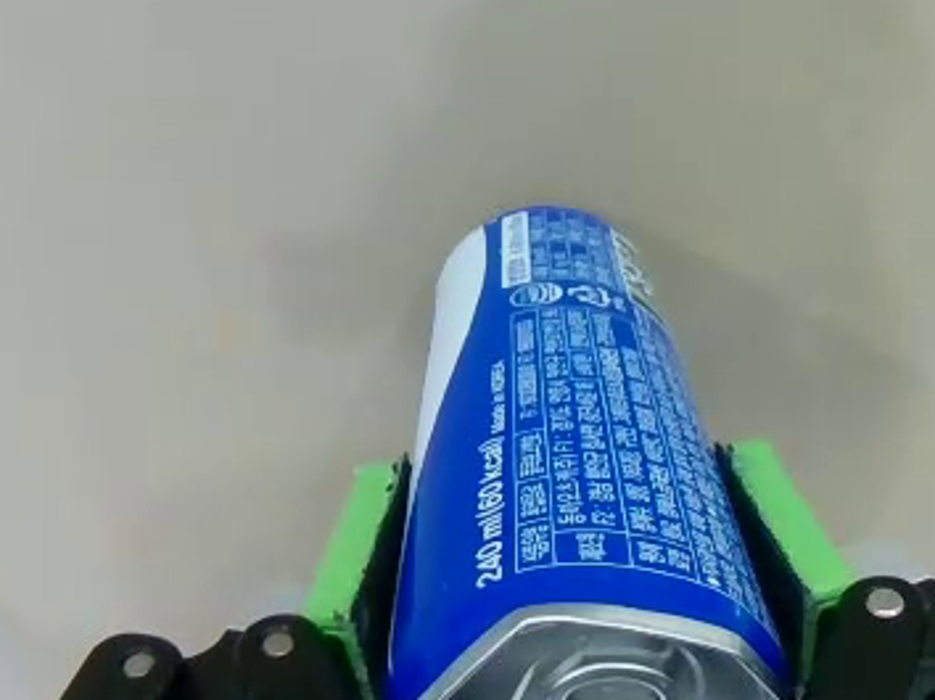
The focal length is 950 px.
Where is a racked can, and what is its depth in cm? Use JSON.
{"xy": [585, 651], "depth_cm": 9.9}
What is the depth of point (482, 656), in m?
0.098
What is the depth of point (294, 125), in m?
0.219
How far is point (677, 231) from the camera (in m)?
0.228
